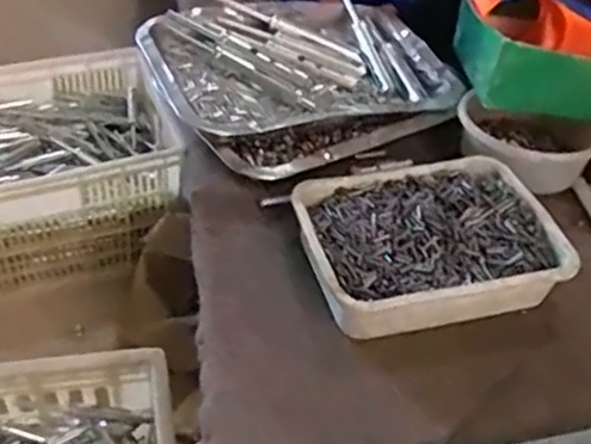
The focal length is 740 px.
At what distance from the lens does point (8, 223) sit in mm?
1046

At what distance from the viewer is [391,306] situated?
19.00 inches

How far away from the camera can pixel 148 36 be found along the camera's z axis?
24.69 inches

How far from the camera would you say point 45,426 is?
0.813 metres

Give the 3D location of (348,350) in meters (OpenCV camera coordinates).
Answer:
(0.034, 0.085, 0.502)

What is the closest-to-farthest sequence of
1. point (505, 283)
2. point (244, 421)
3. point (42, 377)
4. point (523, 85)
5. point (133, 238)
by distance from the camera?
point (244, 421) → point (505, 283) → point (523, 85) → point (42, 377) → point (133, 238)

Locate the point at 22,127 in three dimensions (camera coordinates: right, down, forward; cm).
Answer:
(-44.7, -15.5, 117.2)

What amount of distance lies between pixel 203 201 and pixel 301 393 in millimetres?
171

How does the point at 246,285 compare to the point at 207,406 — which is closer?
the point at 207,406

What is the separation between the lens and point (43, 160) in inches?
44.60

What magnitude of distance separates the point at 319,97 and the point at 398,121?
7.0 centimetres

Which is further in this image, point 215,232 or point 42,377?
point 42,377

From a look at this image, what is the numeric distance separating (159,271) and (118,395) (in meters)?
0.419

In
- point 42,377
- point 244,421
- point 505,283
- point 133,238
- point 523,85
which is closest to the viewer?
point 244,421

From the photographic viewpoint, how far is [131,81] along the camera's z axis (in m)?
1.269

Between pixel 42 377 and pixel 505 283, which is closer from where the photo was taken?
pixel 505 283

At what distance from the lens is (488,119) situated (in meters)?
0.651

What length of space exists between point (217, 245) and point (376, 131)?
17.5cm

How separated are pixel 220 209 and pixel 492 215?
0.199 m

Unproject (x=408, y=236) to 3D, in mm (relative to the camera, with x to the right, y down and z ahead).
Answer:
(78, 10, 524)

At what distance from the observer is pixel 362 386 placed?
488 millimetres

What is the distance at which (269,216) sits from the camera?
567mm

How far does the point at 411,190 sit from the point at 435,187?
0.063ft
